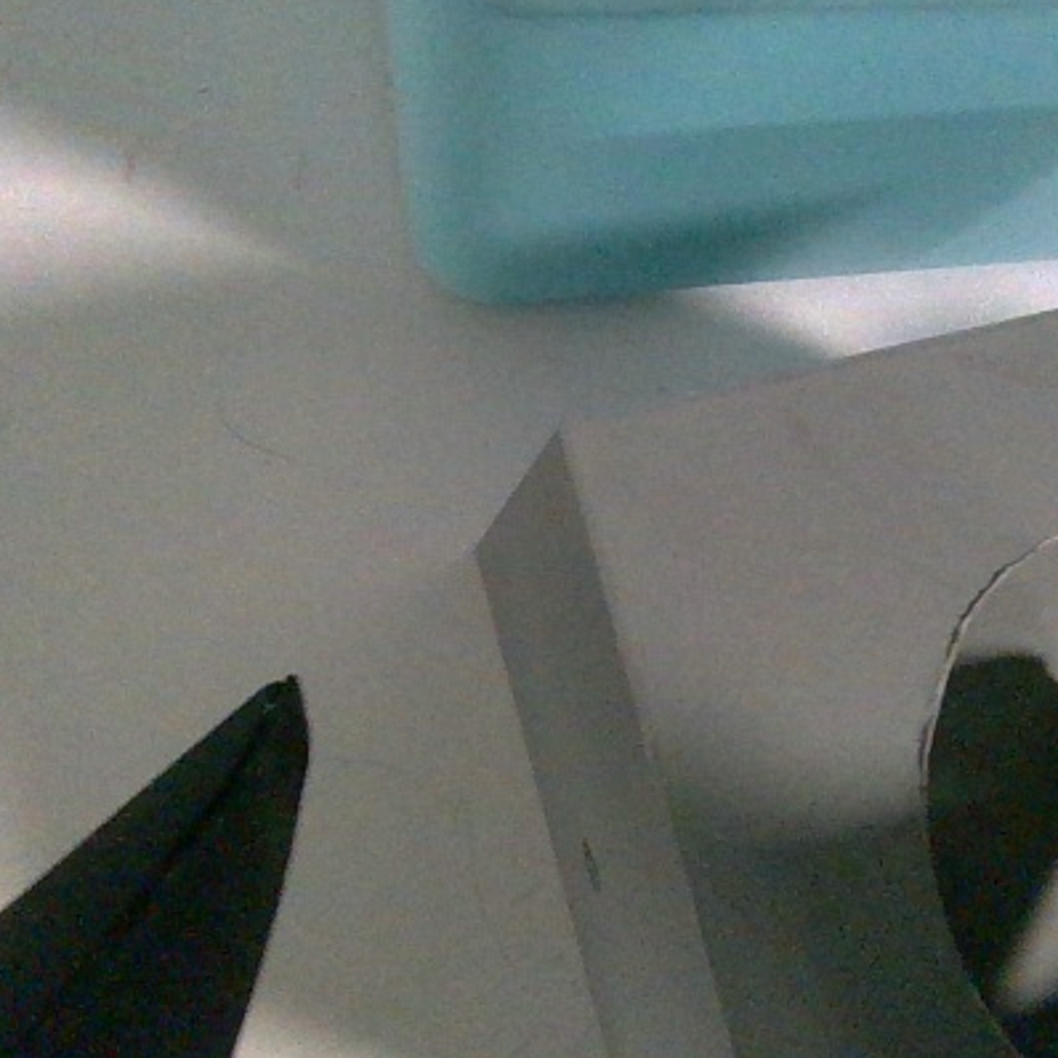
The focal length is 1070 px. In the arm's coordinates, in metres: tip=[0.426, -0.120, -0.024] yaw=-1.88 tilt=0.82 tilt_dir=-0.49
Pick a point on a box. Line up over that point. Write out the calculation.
Box: pixel (825, 615)
Going straight down, the gripper lands at: (677, 693)
Gap right in the image ~ 0.006 m
Gap up in the image ~ 0.004 m
Image right, in the arm's axes = (cos(yaw), sin(yaw)) = (cos(-1.88), sin(-1.88)) = (-0.304, -0.953)
Image up, in the arm's axes = (-sin(yaw), cos(yaw)) = (0.953, -0.304)
Move = gap right * image right + gap up * image up = 0.006 * (-0.304, -0.953) + 0.004 * (0.953, -0.304) = (0.002, -0.007) m
New position = tip + move = (0.426, -0.120) + (0.002, -0.007) = (0.428, -0.127) m
Length of the move = sqrt(0.002**2 + (-0.007)**2) = 0.007 m
Lined up already (within 0.02 m)? 0.007 < 0.02, so yes
